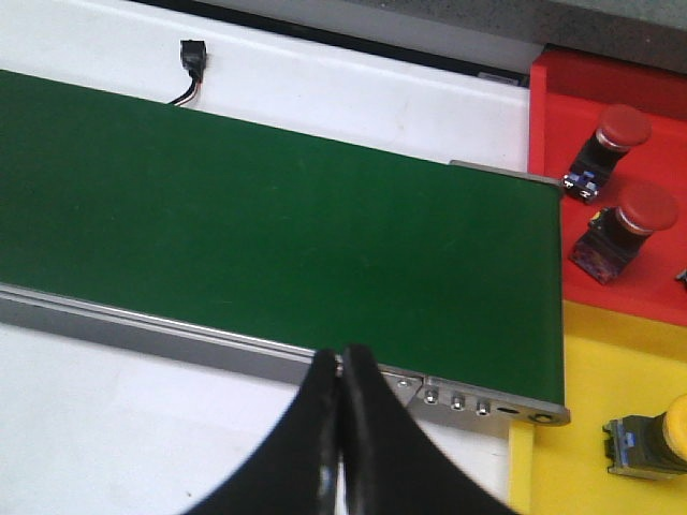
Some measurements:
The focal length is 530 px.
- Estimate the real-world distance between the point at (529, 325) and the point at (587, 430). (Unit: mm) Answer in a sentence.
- Taking depth into account, the point at (529, 325) and the point at (587, 430) are 97 mm apart.
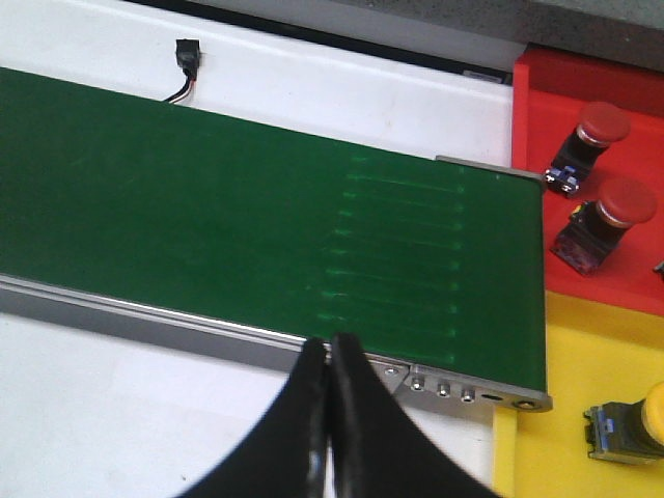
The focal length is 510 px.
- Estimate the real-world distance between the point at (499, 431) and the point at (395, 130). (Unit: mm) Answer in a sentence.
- Taking depth into account, the point at (499, 431) and the point at (395, 130) are 266 mm apart.
